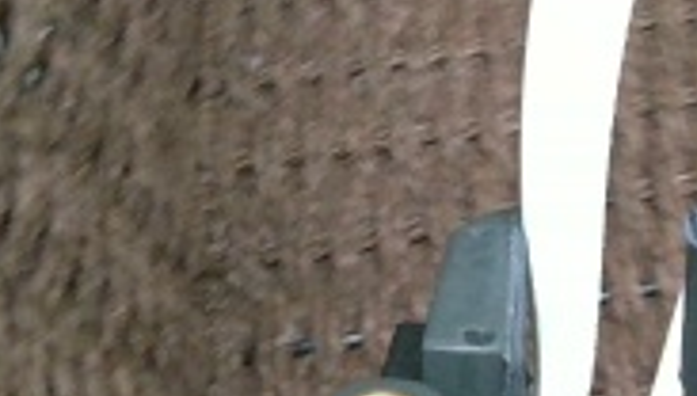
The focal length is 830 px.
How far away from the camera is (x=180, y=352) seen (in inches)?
7.21

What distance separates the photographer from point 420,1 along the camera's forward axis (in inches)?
9.39

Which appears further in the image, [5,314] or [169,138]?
[169,138]

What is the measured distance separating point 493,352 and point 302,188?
0.487ft

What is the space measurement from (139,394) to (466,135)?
104 millimetres

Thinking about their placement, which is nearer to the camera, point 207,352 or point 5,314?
point 5,314

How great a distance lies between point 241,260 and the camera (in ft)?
0.692

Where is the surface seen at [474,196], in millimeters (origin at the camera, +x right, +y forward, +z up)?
(32, 209, 0)

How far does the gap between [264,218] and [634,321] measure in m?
0.095

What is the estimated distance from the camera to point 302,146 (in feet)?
0.731

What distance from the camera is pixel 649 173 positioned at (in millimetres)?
204

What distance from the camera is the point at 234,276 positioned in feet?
0.686

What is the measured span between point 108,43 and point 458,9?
0.105 metres

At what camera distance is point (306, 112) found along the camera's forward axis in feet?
0.747

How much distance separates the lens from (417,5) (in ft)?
0.782

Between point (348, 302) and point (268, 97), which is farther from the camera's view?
point (268, 97)

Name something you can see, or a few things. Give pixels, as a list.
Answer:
- hanger (596, 119)

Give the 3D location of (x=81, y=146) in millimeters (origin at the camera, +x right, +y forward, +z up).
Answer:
(-42, 148, 8)
